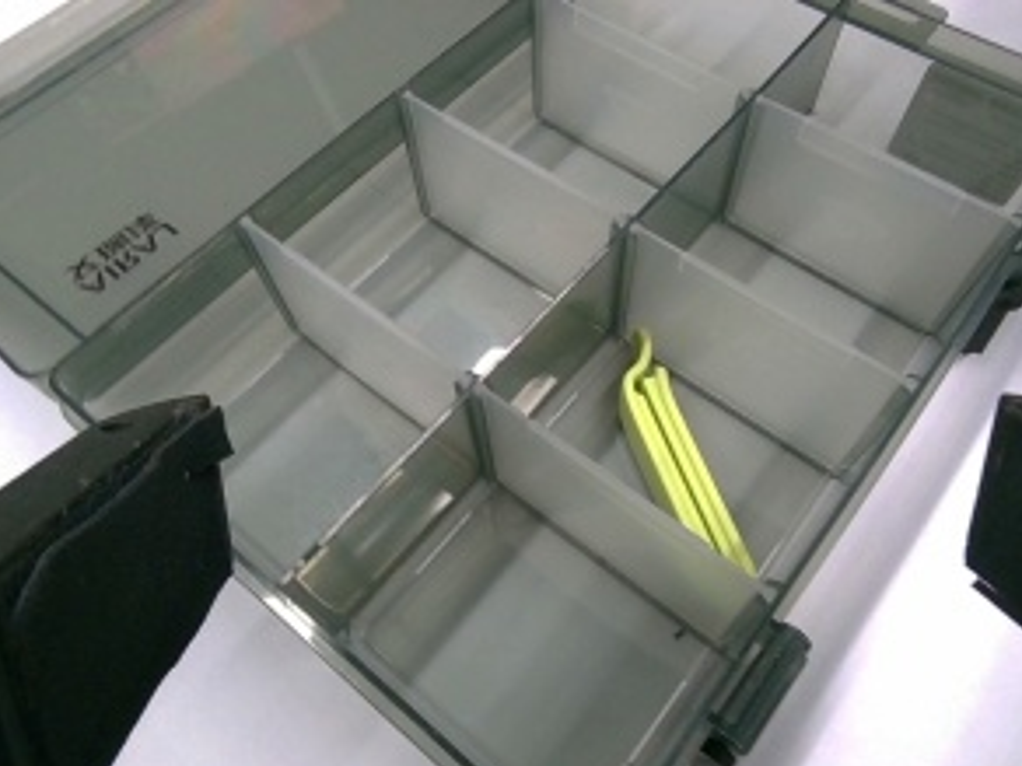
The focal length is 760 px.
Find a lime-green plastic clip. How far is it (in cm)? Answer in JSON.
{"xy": [663, 442], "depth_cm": 16.5}
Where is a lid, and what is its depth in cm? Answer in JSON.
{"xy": [68, 159], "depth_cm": 22.4}
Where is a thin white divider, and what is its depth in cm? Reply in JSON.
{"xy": [358, 337], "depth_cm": 16.0}
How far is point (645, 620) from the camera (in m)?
0.158
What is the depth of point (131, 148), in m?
0.225
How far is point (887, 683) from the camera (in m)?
0.152
